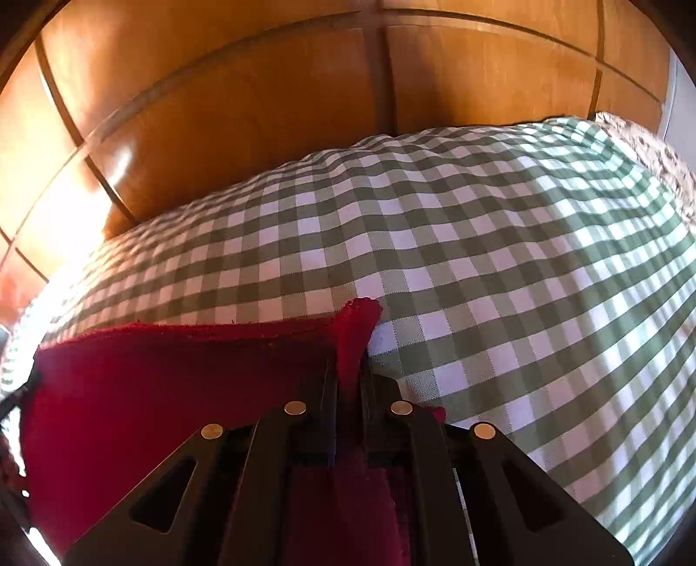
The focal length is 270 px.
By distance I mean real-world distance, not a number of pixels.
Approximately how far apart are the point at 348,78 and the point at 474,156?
0.520 ft

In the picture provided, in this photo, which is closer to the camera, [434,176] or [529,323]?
[529,323]

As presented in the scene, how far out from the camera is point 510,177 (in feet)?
0.613

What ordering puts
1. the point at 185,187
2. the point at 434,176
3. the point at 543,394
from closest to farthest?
the point at 543,394, the point at 434,176, the point at 185,187

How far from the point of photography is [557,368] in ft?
0.357

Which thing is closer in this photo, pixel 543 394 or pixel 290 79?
pixel 543 394

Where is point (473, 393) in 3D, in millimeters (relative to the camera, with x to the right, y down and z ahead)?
(60, 49, 112)

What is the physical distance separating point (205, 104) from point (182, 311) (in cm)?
22.6

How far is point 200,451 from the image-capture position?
0.056 m

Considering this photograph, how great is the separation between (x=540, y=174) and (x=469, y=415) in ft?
0.722

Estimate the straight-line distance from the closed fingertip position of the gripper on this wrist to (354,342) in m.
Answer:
0.024

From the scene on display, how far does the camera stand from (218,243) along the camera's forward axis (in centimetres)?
19.3

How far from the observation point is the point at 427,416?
0.072m

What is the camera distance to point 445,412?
4.31 inches

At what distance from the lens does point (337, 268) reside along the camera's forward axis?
0.527ft

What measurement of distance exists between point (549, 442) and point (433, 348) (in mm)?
83

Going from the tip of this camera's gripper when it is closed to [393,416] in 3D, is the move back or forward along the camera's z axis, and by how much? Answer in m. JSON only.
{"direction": "back", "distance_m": 0.056}

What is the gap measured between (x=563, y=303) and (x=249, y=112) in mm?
334

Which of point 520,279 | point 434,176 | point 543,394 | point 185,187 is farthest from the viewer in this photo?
point 185,187

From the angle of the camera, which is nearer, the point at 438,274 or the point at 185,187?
the point at 438,274

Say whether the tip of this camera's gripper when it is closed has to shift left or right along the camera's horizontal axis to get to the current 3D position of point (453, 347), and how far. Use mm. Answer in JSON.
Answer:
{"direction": "right", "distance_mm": 51}

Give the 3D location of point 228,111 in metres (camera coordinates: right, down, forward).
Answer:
(-0.134, -0.198, 0.224)

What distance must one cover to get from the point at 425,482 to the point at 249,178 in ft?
1.062

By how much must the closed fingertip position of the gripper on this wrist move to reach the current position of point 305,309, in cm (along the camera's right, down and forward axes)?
(-2.6, -2.6, 2.0)

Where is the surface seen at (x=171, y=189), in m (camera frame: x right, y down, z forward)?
(-0.234, -0.134, 0.277)

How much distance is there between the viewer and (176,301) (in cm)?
16.8

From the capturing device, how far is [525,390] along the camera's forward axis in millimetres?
107
